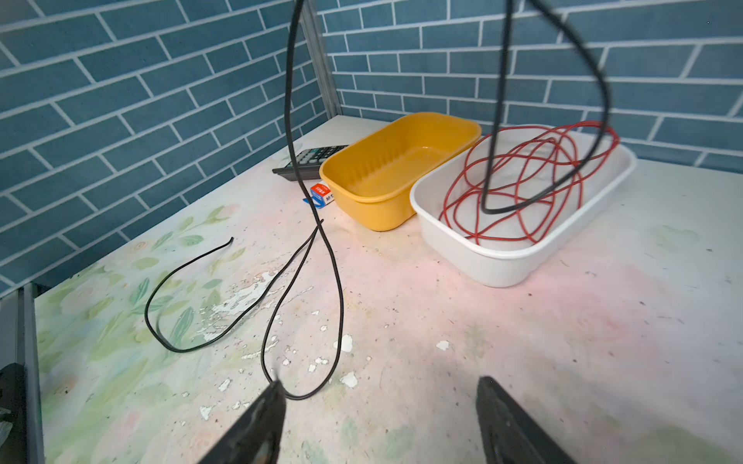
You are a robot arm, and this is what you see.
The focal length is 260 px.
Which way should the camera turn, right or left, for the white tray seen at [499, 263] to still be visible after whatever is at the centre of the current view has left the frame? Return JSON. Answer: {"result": "right"}
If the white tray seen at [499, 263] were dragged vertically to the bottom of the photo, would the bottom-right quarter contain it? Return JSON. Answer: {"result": "yes"}
